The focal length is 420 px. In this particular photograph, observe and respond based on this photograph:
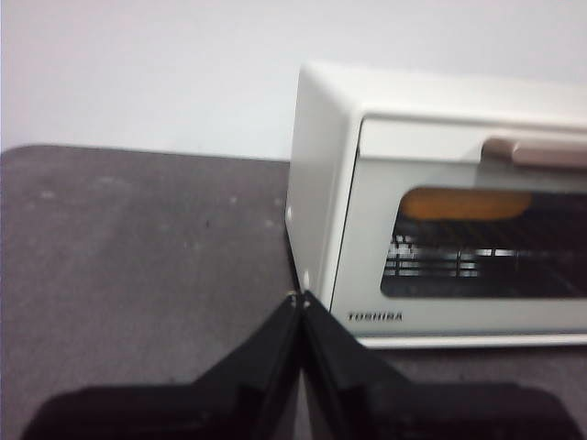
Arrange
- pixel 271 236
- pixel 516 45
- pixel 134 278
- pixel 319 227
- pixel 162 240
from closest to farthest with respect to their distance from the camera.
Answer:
pixel 319 227
pixel 134 278
pixel 162 240
pixel 271 236
pixel 516 45

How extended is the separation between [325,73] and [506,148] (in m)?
0.168

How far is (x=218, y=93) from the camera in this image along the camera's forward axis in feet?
2.289

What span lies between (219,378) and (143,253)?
0.391 metres

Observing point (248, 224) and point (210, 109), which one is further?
point (210, 109)

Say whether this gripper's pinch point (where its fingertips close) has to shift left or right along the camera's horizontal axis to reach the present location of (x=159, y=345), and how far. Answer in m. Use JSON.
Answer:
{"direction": "left", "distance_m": 0.112}

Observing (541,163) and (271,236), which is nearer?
(541,163)

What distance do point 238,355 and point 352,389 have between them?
0.108ft

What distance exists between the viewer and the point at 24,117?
685mm

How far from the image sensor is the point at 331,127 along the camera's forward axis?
0.888ft

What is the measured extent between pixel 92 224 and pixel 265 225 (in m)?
0.201

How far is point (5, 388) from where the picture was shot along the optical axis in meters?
0.278

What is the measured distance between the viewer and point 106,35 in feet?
2.116

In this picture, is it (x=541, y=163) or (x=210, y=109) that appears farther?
(x=210, y=109)

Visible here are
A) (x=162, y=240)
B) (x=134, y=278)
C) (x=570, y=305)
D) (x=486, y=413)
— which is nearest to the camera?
(x=486, y=413)

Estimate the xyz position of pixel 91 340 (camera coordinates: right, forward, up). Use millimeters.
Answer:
(-162, 325, -93)

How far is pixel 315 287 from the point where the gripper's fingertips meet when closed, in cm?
18.4

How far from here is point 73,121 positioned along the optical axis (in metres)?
0.697

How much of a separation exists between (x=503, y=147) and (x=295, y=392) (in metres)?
0.186

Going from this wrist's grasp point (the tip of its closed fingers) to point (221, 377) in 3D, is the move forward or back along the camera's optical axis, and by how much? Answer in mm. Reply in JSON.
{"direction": "back", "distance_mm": 42}

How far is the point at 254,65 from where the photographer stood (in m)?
0.684

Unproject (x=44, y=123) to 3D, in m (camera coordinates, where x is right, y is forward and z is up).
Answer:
(-0.424, 0.693, 0.161)

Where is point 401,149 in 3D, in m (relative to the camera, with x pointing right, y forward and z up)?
(0.058, 0.240, 0.041)

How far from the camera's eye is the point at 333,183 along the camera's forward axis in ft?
0.864

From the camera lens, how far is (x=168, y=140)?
28.60 inches

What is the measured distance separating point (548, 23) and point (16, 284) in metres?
0.831

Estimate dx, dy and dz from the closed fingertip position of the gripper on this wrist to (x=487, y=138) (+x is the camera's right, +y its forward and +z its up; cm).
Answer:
(10.7, 11.9, 7.7)
